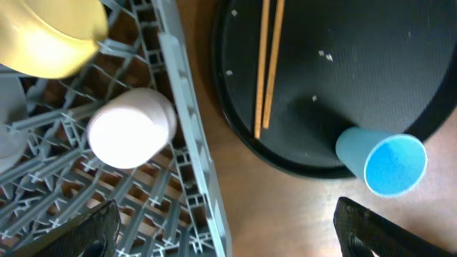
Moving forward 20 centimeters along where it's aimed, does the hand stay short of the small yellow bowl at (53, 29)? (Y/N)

N

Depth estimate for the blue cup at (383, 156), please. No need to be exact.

32 centimeters

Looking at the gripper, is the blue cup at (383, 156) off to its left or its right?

right

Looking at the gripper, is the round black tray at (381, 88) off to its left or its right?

right

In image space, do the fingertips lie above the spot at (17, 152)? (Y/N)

N

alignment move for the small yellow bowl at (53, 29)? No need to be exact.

left 13 centimeters, up 6 centimeters

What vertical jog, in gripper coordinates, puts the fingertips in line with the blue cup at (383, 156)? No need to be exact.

down 10 centimeters

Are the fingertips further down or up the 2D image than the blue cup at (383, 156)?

down

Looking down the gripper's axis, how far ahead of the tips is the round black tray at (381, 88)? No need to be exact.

25 centimeters

